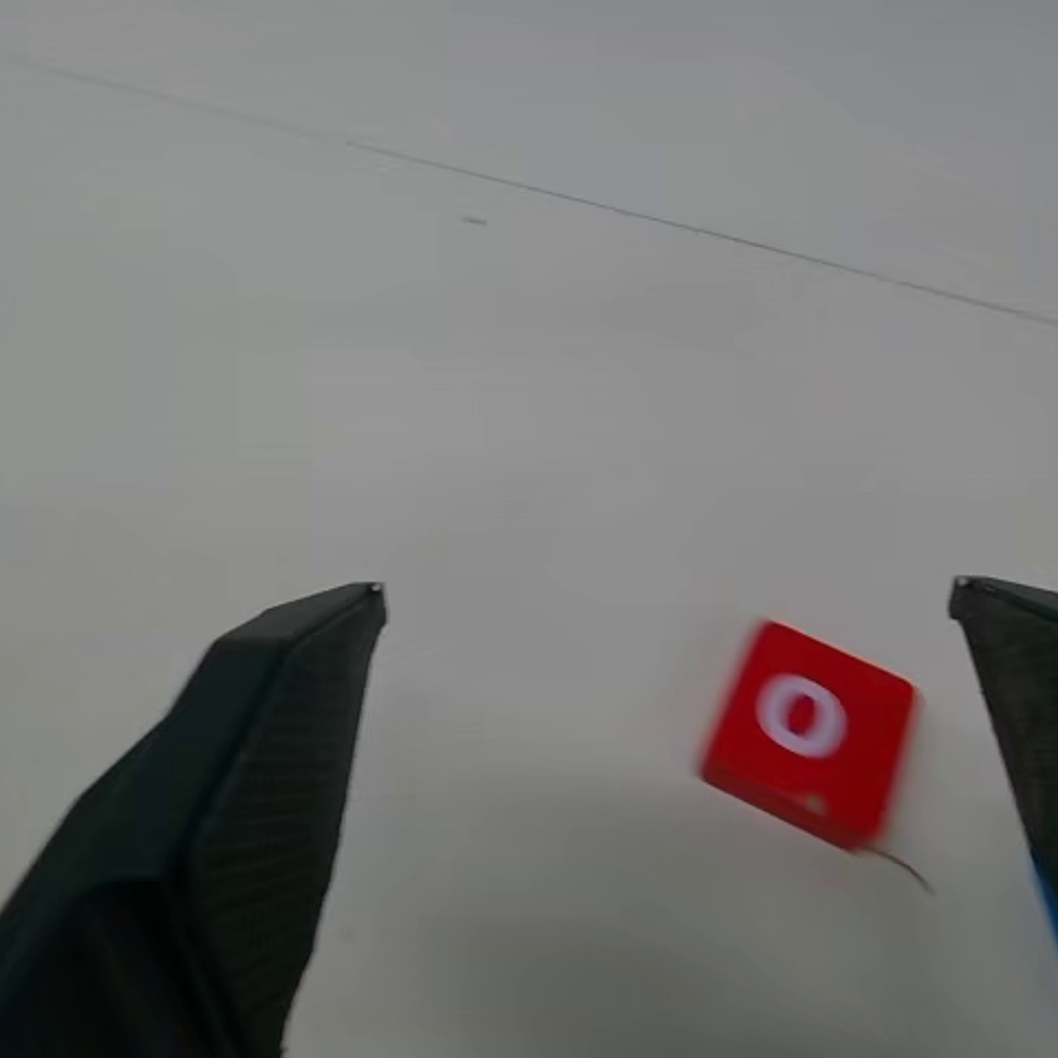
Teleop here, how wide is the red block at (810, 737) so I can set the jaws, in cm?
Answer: about 3.1 centimeters
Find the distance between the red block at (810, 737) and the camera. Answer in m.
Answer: about 0.153 meters
